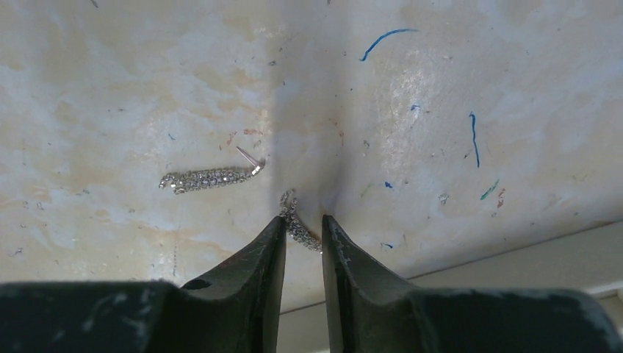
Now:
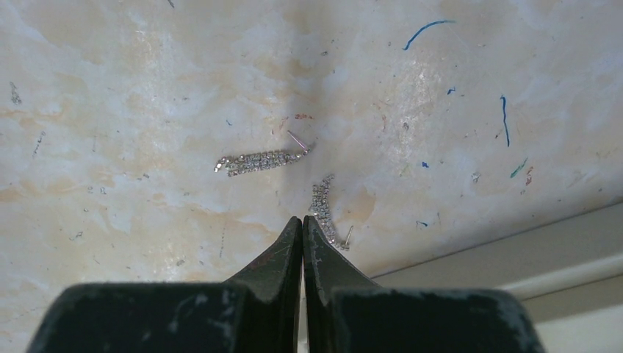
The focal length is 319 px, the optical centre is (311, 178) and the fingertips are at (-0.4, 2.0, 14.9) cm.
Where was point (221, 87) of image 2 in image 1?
[160, 98]
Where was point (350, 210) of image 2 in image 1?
[310, 230]
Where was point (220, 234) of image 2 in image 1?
[172, 252]
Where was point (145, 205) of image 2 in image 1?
[87, 222]
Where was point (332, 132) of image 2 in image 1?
[285, 148]
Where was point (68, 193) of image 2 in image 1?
[2, 207]
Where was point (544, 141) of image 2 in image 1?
[517, 162]
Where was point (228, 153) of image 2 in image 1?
[174, 169]
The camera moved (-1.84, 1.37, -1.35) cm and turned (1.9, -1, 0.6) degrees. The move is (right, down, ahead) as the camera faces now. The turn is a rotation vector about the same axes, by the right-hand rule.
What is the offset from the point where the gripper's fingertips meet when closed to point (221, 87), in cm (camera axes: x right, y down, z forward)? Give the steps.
In image 1: (160, 98)
Lens distortion: small
Without the rotation = (160, 98) rotated by (-1.9, 1, -0.6) degrees = (167, 111)
Parallax in x = 167 - 221 = -54 px
Pixels from centre = 167 - 311 = -144 px
Depth = (focal length * move right - pixels from centre * move ahead) / parallax = (319 * (-1.84) - (-144) * (-1.35)) / (-54) = (-586.96 - 194.4) / (-54) = -781.36 / (-54) = 14.5 cm
Right of the camera = (x - centre x) * depth / focal length = (221 - 311) * 14.5 / 319 = -4.1 cm
Down from the camera = (y - centre y) * depth / focal length = (87 - 178) * 14.5 / 319 = -4.1 cm
Offset = (right, down, depth) - fingertips = (-4.1, -4.1, 14.5) - (-0.4, 2.0, 14.9) = (-3.7, -6.1, -0.4) cm
Between the fingers? no
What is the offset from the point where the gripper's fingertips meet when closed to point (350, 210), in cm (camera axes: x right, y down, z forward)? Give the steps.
In image 1: (310, 230)
Lens distortion: small
Without the rotation = (310, 230) rotated by (-1.9, 1, -0.6) degrees = (316, 241)
Parallax in x = 316 - 350 = -34 px
Pixels from centre = 316 - 311 = 5 px
Depth = (focal length * move right - pixels from centre * move ahead) / parallax = (319 * (-1.84) - 5 * (-1.35)) / (-34) = (-586.96 - (-6.75)) / (-34) = -580.21 / (-34) = 17.1 cm
Right of the camera = (x - centre x) * depth / focal length = (350 - 311) * 17.1 / 319 = 2.1 cm
Down from the camera = (y - centre y) * depth / focal length = (210 - 178) * 17.1 / 319 = 1.7 cm
Offset = (right, down, depth) - fingertips = (2.1, 1.7, 17.1) - (-0.4, 2.0, 14.9) = (2.5, -0.3, 2.2) cm
Between the fingers? no
